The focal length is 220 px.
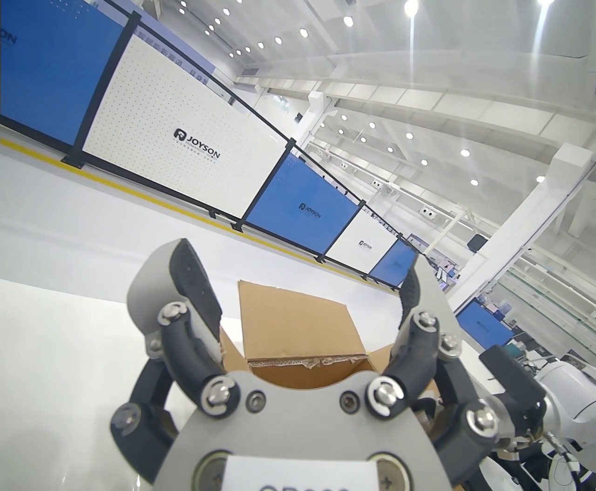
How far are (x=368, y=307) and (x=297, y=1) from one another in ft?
30.227

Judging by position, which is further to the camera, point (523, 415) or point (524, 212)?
point (524, 212)

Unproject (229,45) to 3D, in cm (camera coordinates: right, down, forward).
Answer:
(-331.4, -886.7, 934.6)

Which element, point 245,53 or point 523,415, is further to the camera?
point 245,53

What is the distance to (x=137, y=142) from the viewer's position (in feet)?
5.669

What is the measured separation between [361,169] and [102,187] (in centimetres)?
909.9

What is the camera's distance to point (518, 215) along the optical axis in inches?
223.93

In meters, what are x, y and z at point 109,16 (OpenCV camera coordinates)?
(-1.253, -1.475, 1.239)

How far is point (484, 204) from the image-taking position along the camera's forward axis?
738.8 centimetres

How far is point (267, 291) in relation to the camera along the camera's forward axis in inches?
15.32

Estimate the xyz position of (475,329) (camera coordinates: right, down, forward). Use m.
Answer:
(5.004, 2.467, 6.275)

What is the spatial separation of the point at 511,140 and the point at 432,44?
3.463 m

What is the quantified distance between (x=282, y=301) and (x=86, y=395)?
298mm

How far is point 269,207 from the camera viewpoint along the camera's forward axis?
261.6 cm

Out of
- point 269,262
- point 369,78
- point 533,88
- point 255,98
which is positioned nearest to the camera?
point 269,262

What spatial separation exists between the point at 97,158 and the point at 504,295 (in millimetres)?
10282

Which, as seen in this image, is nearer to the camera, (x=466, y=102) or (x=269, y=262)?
(x=269, y=262)

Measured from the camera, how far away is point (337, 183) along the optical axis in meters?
2.853

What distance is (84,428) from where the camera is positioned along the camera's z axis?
0.239 meters

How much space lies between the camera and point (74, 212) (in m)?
1.249

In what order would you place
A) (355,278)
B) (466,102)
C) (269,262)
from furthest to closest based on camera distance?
(466,102), (355,278), (269,262)

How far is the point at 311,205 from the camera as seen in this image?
2853 mm

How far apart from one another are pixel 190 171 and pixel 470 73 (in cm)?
780.4
